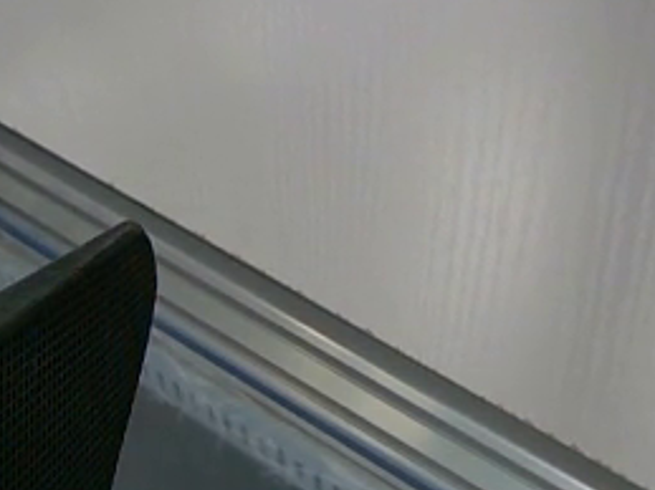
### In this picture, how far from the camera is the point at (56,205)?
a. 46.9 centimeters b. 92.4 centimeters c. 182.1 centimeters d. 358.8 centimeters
a. 46.9 centimeters

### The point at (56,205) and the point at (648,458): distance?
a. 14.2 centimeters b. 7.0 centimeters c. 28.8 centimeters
c. 28.8 centimeters

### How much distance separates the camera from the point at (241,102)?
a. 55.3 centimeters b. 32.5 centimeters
b. 32.5 centimeters

